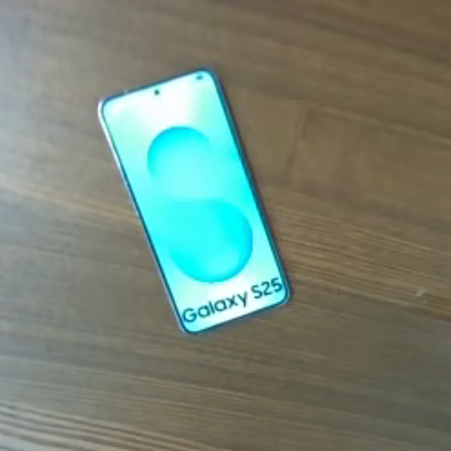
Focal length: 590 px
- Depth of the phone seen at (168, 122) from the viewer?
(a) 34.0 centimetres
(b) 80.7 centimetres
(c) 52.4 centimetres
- (a)
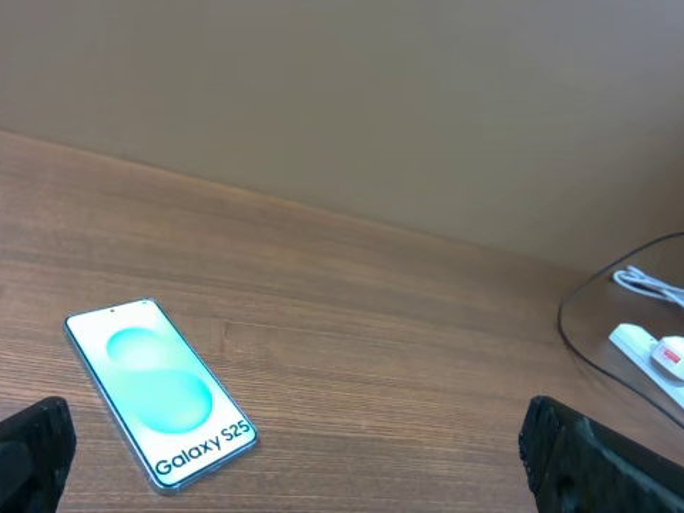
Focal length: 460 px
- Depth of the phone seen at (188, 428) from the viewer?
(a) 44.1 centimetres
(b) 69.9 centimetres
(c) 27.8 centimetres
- (c)
